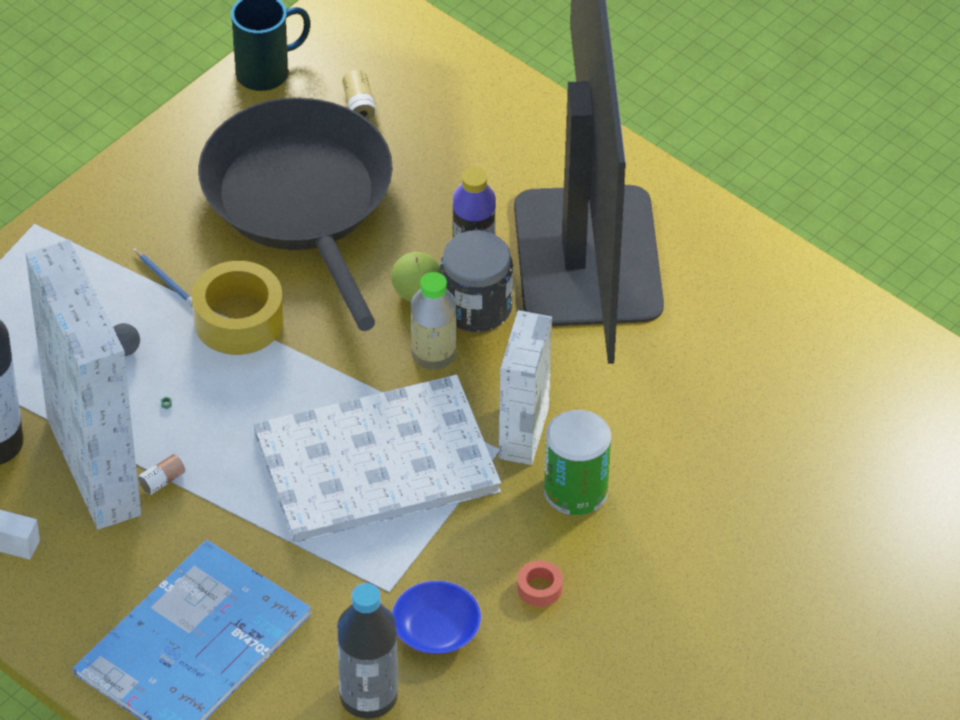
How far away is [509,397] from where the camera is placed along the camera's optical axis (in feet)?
13.68

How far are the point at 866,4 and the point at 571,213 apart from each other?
55.53 inches

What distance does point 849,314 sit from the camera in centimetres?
440.8

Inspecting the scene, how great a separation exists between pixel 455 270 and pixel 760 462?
16.76 inches

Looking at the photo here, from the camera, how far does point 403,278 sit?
4377 mm

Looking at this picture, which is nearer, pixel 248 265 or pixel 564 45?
pixel 248 265

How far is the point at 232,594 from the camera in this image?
411.6cm

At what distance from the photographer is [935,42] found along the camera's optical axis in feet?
18.30

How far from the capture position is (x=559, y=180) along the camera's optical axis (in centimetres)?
454.5

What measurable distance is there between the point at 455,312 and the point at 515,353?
175mm

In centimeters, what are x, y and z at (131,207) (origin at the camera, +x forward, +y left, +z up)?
(451.0, 43.0, 18.8)

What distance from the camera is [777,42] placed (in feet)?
18.29

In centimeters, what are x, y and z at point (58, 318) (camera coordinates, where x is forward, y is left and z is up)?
(400.4, 46.2, 4.5)

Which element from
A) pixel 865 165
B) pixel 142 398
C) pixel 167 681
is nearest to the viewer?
pixel 167 681

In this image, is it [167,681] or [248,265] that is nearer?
[167,681]

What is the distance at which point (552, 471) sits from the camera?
416.4 centimetres

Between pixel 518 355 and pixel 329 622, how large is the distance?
0.37m
